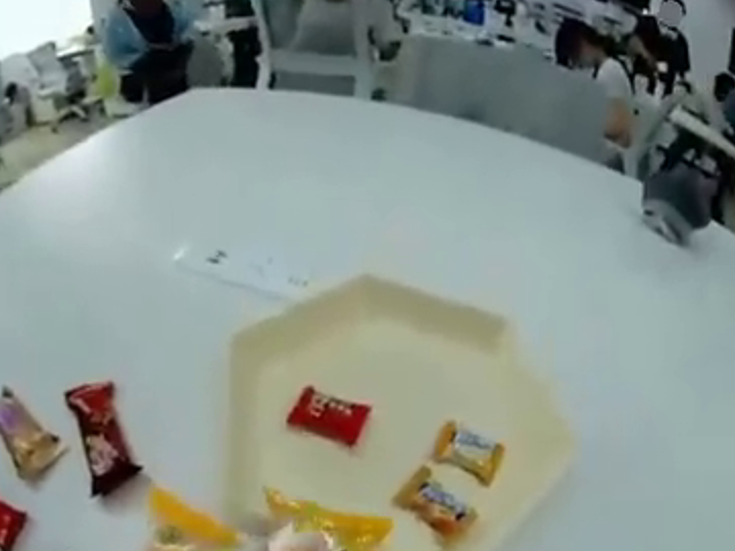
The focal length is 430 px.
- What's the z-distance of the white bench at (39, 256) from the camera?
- It's 37.4 cm away.
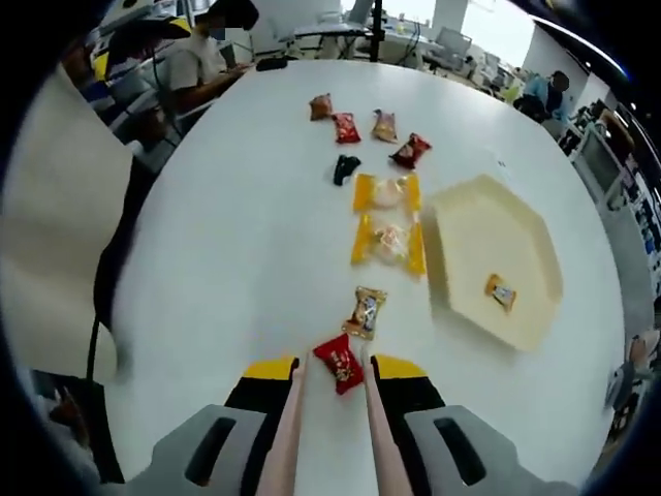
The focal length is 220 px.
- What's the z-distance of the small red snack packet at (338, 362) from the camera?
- It's 15.6 cm away.
